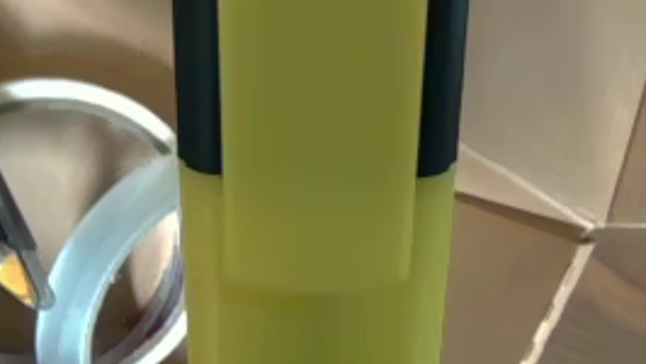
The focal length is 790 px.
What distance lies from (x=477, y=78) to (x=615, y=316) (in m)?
0.20

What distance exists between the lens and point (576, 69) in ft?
0.60

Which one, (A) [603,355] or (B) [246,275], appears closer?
(B) [246,275]

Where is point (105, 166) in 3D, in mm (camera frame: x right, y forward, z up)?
(-65, 236, 5)

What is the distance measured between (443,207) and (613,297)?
0.28m

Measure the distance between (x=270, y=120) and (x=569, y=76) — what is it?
0.14m

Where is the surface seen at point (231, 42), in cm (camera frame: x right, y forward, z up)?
(-0.7, 6.3, 1.1)

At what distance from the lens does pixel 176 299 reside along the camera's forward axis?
0.23m

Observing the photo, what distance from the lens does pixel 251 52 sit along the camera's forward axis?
6.3 centimetres

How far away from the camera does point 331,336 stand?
0.07 meters

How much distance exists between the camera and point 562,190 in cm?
18.3

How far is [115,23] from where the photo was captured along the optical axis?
227 millimetres

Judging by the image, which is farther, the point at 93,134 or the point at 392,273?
the point at 93,134

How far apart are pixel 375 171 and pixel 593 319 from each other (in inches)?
11.27

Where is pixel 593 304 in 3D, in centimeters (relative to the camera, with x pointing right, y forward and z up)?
(11.1, 32.4, -5.0)

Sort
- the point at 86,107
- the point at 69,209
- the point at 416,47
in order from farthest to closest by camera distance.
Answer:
the point at 69,209 → the point at 86,107 → the point at 416,47

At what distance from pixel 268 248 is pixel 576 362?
0.29 metres

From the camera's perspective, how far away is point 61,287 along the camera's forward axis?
19.1cm

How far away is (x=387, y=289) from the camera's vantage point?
0.226ft

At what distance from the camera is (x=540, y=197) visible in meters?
0.18

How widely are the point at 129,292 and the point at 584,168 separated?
139mm

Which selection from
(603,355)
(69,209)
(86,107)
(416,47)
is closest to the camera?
(416,47)

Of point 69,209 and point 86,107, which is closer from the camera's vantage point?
point 86,107
